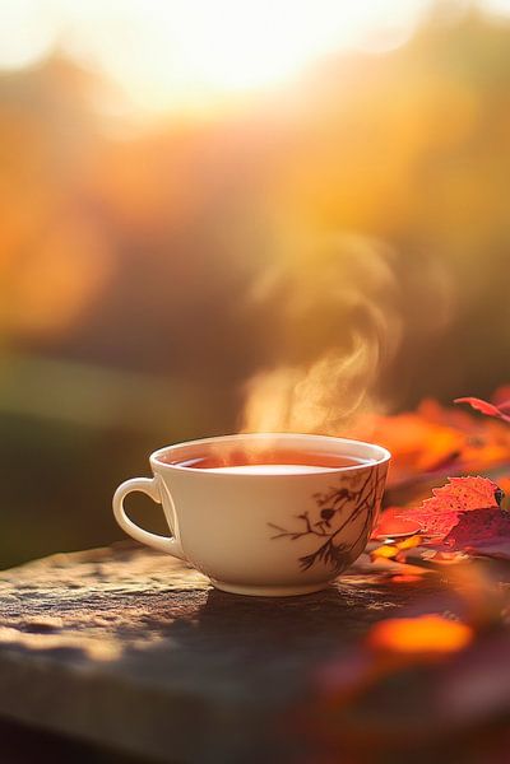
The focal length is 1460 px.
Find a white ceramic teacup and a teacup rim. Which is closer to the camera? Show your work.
White ceramic teacup: at (264, 509), depth: about 56.6 cm
Teacup rim: at (269, 434), depth: about 64.0 cm
Compare the depths: 56.6 < 64.0
Closer to the camera: white ceramic teacup
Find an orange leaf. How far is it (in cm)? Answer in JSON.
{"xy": [420, 636], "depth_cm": 53.5}
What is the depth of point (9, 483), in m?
0.953
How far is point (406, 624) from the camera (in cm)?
54.6
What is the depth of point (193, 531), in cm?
58.2
